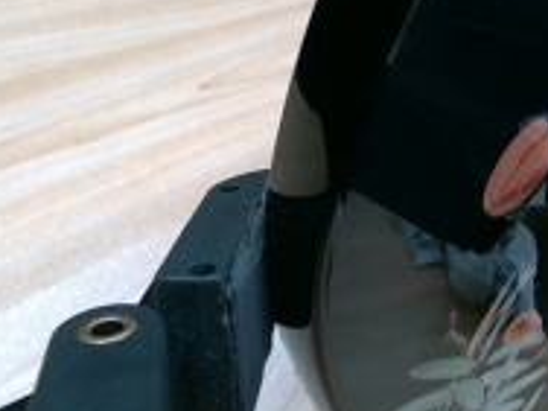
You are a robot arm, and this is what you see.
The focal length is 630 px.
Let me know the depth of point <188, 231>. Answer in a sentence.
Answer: Point <188, 231> sits 9.0 cm from the camera.
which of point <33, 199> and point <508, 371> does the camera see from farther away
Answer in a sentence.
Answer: In terms of distance to the camera, between point <33, 199> and point <508, 371> the larger belongs to point <33, 199>.
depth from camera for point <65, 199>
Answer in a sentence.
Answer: The photo places point <65, 199> at a depth of 22.8 cm.
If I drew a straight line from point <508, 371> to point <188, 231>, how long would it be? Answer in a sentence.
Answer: Measured in 3D, the distance from point <508, 371> to point <188, 231> is 8.3 cm.
